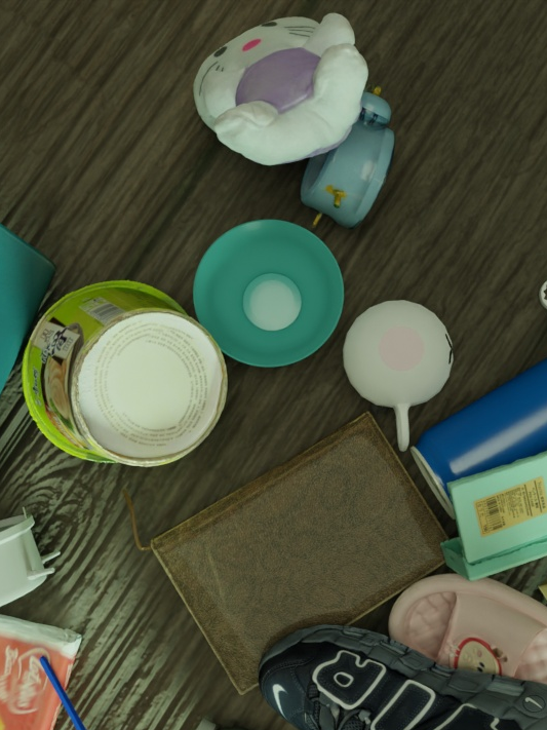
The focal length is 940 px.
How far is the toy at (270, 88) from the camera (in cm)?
74.4
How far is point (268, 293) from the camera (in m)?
0.765
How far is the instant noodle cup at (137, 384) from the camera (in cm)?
72.1
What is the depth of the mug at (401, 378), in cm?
77.4
